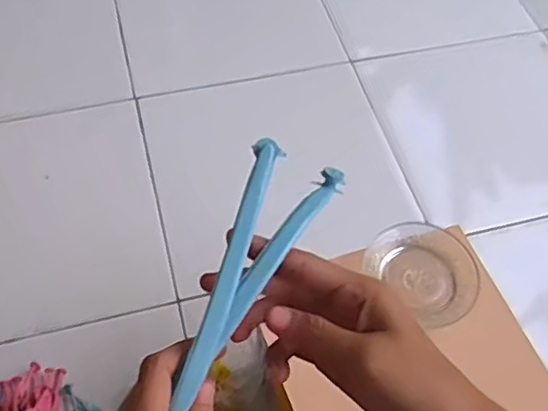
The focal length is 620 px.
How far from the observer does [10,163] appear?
95.5 centimetres

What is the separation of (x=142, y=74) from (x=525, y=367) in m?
0.906

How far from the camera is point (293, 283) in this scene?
12.51 inches

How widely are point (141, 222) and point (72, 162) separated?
142mm

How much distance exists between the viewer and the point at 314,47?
1.148 m

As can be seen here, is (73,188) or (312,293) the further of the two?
(73,188)

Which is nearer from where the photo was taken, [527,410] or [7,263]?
[527,410]

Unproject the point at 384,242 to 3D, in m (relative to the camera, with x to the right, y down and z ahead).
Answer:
(0.112, 0.038, 0.623)

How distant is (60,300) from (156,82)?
1.591 ft

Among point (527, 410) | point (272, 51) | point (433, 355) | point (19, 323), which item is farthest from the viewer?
point (272, 51)

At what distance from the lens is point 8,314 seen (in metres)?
0.908

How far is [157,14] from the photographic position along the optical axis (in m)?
1.187

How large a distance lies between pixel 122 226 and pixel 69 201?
0.291 ft

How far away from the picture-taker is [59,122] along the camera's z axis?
97.7 cm

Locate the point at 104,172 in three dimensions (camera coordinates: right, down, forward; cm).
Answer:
(-27.1, -5.2, 99.0)

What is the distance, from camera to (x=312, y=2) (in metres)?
1.161

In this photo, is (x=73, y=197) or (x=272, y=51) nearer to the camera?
(x=73, y=197)

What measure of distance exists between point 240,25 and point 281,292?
3.098 ft

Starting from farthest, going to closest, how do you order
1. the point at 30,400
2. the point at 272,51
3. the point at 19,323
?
the point at 272,51 → the point at 19,323 → the point at 30,400

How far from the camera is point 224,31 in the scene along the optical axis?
1.191m

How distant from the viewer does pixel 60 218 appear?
3.181ft

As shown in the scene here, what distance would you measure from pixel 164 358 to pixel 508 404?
1.307ft

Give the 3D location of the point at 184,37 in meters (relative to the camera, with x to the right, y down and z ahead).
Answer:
(-0.174, -0.325, 1.200)
